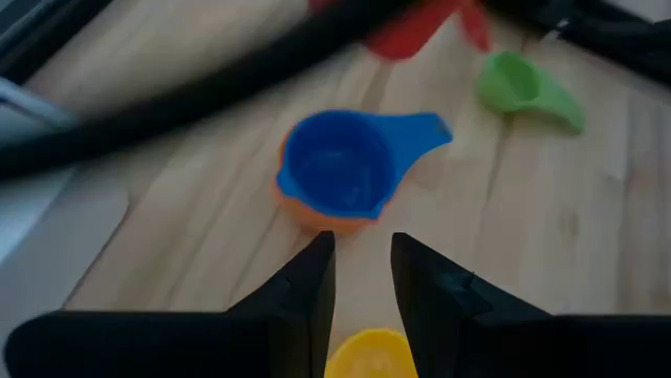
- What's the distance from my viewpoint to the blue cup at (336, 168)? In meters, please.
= 0.26
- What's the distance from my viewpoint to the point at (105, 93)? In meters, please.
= 0.28
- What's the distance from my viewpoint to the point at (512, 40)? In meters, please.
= 0.39
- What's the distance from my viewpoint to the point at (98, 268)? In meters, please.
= 0.23
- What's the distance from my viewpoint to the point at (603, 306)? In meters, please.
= 0.29
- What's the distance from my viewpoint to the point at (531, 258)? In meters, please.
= 0.29
